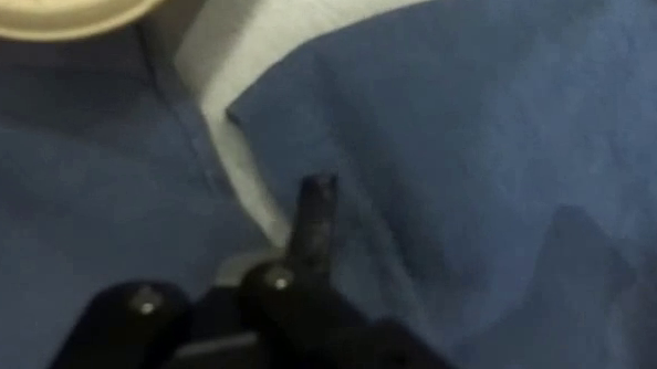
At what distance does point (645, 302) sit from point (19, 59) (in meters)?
0.152

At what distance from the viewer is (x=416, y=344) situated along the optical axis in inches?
3.91

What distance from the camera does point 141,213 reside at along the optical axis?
17.2cm

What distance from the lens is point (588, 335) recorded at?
0.190m

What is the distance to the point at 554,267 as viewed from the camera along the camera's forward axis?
0.191 meters

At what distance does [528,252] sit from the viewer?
0.622 ft

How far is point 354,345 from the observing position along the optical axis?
99 mm

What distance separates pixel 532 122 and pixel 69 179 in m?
0.106

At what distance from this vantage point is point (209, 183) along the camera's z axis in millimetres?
176

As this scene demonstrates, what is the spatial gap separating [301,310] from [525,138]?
3.85 inches

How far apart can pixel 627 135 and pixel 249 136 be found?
0.093 meters

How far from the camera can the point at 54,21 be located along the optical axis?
12.9 centimetres

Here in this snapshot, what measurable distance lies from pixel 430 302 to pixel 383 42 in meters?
0.060

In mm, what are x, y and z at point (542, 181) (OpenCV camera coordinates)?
(51, -1, 192)

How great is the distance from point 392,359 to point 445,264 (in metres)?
0.091

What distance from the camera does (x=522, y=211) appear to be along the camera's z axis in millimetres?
190

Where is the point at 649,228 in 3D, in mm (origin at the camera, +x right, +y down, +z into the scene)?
(78, 10, 195)

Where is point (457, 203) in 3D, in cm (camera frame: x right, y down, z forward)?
(3.0, 0.4, 18.7)
